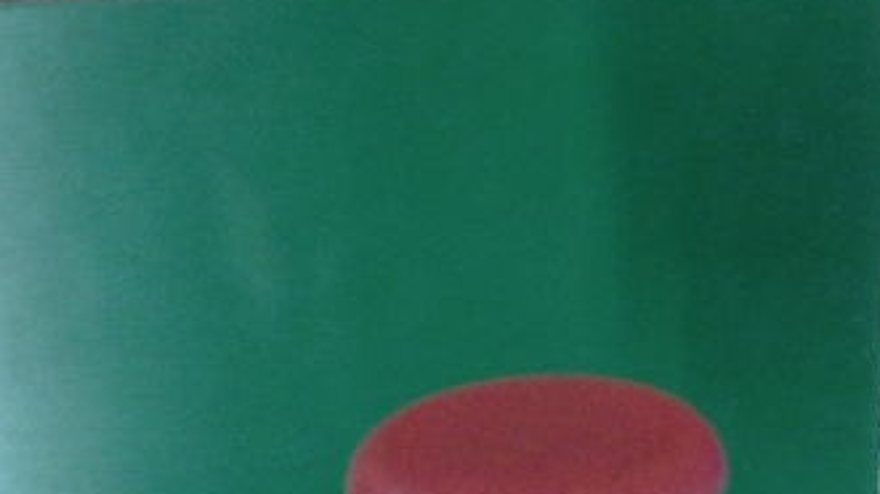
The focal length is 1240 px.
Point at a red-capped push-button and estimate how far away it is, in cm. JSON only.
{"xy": [538, 484], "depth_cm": 13.2}
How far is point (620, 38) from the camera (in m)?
0.25
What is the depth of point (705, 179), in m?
0.26
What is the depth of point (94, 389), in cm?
26.3
